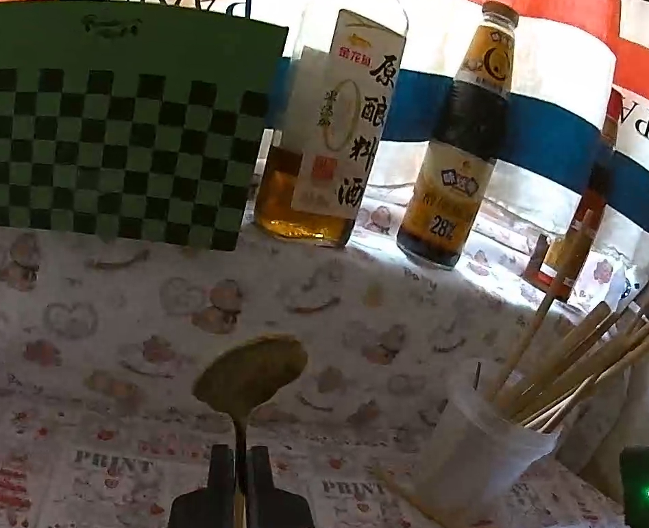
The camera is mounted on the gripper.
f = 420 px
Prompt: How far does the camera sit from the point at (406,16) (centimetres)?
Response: 26.0 centimeters.

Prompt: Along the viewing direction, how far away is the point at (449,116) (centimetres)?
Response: 32.9 centimeters.

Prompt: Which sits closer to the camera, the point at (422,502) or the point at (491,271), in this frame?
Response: The point at (422,502).

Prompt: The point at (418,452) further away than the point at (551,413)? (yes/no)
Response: Yes.

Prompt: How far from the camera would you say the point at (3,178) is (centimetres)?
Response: 17.8 centimeters.

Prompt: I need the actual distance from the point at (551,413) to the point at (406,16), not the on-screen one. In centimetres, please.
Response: 30.0 centimeters.

